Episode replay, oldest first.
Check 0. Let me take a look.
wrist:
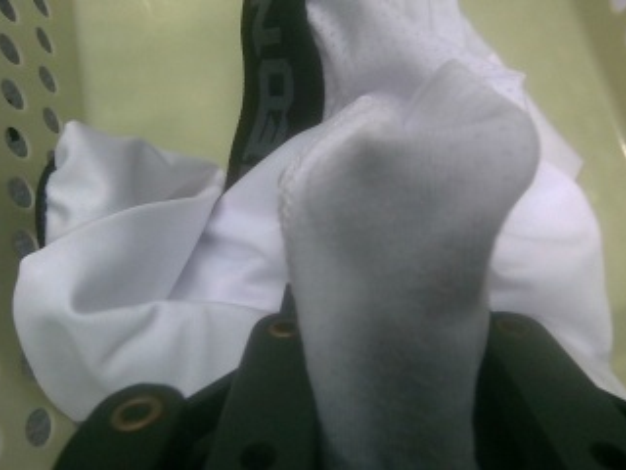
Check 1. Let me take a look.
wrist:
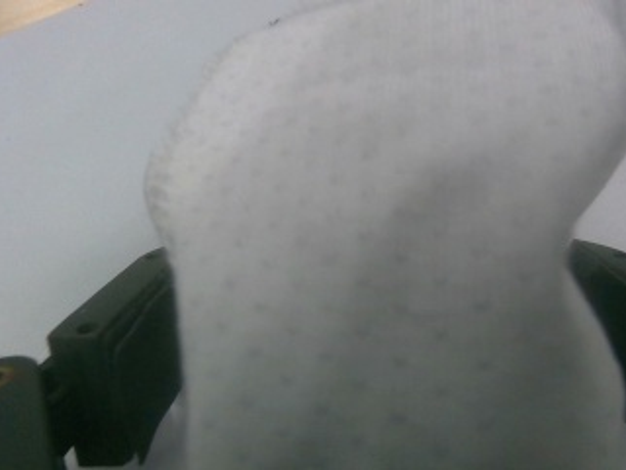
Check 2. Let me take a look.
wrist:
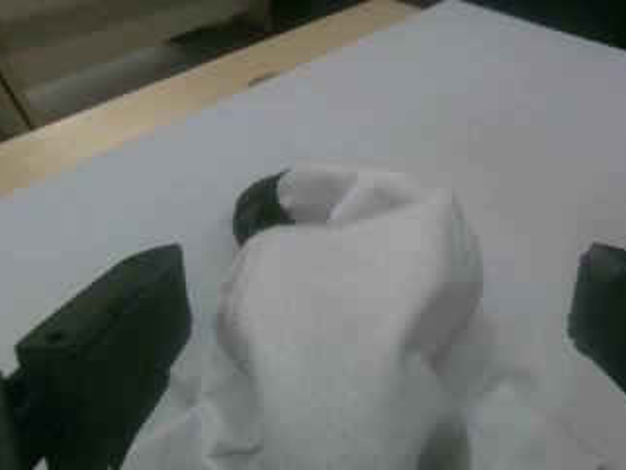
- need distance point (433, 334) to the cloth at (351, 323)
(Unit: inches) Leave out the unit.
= 0.6
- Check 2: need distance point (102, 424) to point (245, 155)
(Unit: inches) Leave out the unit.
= 9.2
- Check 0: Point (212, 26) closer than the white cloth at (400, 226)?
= no
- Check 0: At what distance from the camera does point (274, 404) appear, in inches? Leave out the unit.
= 2.4
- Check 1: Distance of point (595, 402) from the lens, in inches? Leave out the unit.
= 3.0
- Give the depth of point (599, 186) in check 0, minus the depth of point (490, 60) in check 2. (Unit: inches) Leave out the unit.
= -8.9
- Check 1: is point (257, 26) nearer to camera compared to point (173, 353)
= no
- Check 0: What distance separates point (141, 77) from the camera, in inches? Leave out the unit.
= 6.6
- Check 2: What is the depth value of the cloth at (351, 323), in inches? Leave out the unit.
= 2.8
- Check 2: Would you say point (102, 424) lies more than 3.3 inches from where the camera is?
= no
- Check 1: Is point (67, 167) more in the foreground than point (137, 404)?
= no
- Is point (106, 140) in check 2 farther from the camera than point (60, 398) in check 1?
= yes
